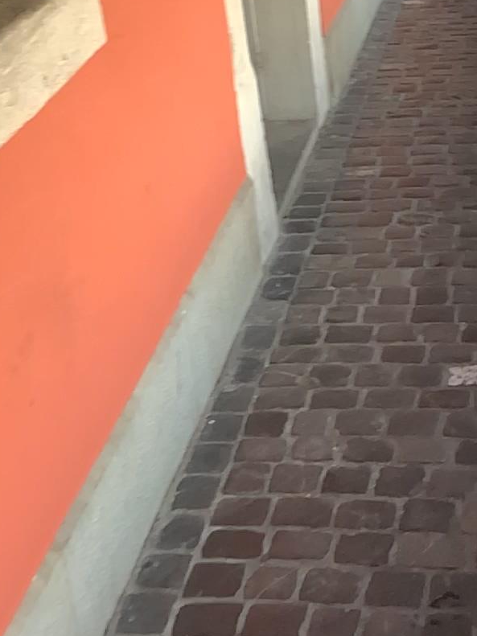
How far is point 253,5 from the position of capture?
3548 mm

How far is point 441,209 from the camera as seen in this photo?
350 centimetres

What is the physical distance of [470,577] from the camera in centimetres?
214

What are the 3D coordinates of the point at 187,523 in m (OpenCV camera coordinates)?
(-0.09, 0.36, 2.40)

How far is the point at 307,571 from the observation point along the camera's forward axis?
2217 millimetres

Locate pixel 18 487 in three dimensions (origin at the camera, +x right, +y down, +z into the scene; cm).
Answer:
(-30, 23, 187)

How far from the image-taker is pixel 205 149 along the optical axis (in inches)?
113

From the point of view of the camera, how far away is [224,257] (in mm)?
2980

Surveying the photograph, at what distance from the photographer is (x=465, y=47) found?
15.7 feet

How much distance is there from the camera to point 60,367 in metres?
2.03

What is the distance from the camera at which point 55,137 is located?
6.72ft
